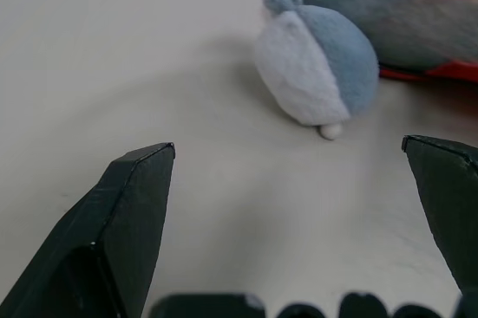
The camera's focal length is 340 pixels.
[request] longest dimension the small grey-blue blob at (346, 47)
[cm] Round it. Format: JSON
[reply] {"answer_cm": 5}
